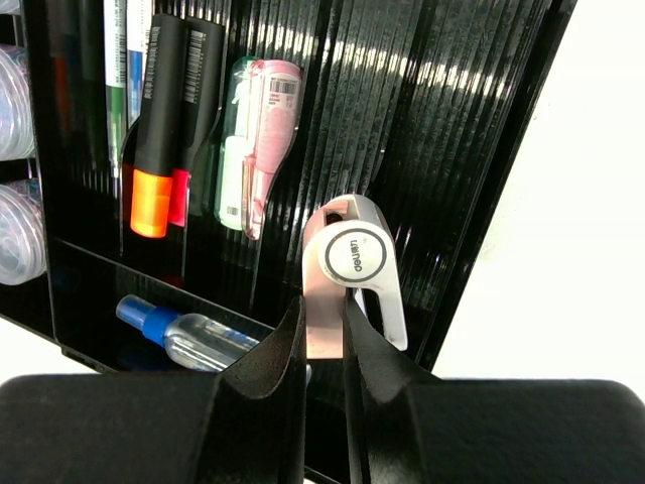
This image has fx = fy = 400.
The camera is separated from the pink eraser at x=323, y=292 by 14.2 centimeters.
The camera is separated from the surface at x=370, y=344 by 9.3 centimeters.
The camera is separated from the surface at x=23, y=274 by 23.5 centimeters.
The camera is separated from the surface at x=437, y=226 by 18.7 centimeters.
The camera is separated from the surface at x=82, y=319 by 25.7 centimeters.
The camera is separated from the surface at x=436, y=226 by 18.7 centimeters.
